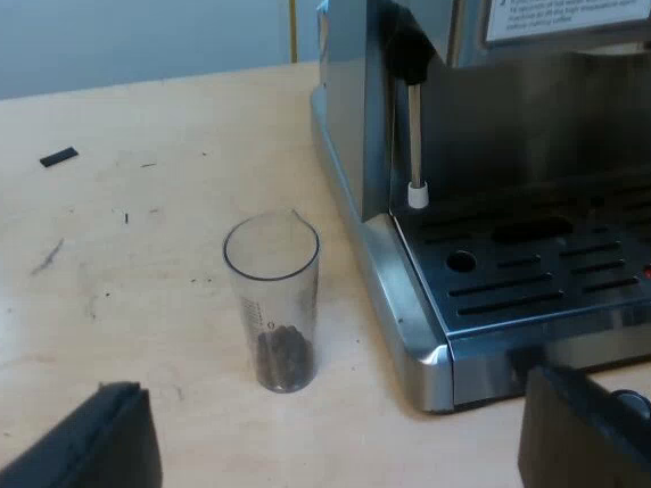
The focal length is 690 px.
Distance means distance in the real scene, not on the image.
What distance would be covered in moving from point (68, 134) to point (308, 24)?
21.73 inches

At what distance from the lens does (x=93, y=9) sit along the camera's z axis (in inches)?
40.22

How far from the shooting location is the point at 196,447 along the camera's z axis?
40.8 cm

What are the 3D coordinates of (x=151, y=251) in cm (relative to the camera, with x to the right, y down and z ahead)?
(-13.2, 0.6, 52.7)

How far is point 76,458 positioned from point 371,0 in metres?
0.34

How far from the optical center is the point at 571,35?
0.28 metres

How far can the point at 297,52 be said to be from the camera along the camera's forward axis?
44.07 inches

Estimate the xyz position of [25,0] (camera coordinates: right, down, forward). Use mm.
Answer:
(-424, -344, 995)

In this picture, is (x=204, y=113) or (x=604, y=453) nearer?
(x=604, y=453)

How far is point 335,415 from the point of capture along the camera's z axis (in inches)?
16.59

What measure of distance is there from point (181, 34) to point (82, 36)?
144 mm

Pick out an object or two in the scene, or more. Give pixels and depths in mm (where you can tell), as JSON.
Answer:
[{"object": "clear measuring glass", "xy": [272, 311]}, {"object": "drip tray", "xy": [541, 276], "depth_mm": 425}, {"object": "espresso machine", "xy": [404, 118], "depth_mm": 418}]

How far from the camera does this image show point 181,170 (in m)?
0.60

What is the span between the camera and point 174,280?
50.5 cm

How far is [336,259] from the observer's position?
51.6 cm

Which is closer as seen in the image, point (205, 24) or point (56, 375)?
point (56, 375)

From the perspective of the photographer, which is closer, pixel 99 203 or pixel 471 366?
pixel 471 366
